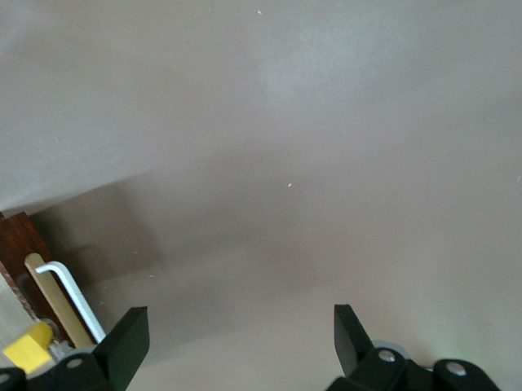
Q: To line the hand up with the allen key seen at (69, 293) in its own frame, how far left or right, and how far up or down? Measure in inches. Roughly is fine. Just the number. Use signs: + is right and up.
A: [-11, -5]
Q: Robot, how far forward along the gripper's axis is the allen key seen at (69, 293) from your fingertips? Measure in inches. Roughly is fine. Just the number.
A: 12
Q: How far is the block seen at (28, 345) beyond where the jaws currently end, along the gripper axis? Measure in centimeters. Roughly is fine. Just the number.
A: 26
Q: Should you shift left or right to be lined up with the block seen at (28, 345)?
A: left
